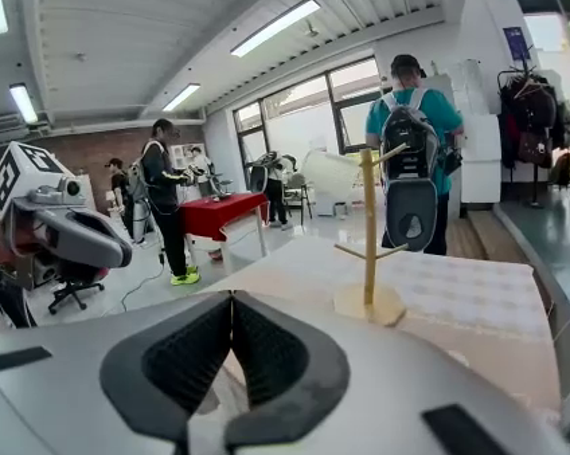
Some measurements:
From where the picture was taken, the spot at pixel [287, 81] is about 11.3 feet away.
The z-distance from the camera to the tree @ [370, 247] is 1.4 feet.
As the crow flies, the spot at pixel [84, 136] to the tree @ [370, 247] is 17.0 feet.
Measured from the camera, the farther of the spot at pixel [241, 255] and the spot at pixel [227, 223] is the spot at pixel [241, 255].
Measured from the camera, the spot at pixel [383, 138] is 4.0 feet away.
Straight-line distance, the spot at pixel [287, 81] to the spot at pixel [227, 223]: 11.1 feet.
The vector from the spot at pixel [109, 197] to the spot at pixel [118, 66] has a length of 9.0 feet.
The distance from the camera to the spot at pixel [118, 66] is 5.6 feet.
